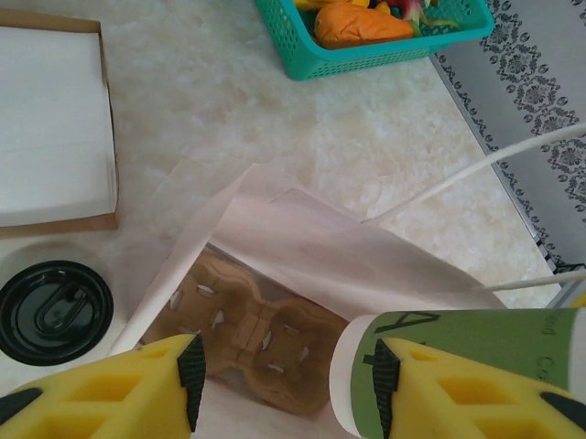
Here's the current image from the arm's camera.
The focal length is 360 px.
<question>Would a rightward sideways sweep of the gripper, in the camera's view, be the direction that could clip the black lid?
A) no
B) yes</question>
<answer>A)</answer>
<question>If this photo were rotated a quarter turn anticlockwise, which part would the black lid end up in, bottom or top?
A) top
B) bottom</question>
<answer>B)</answer>
